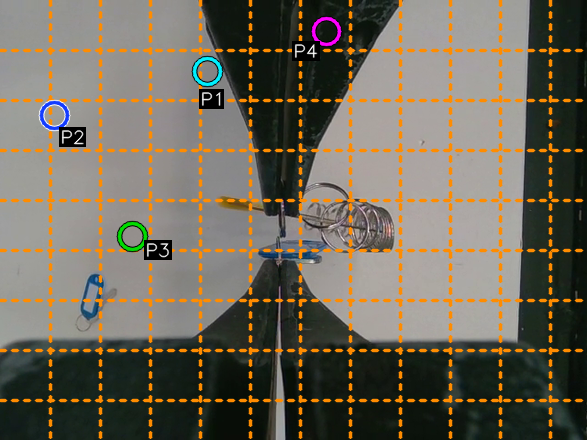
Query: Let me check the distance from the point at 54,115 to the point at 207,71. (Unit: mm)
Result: 209
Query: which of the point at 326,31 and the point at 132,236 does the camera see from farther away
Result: point at 132,236
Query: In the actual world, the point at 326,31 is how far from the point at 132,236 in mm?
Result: 360
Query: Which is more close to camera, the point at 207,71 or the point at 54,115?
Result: point at 207,71
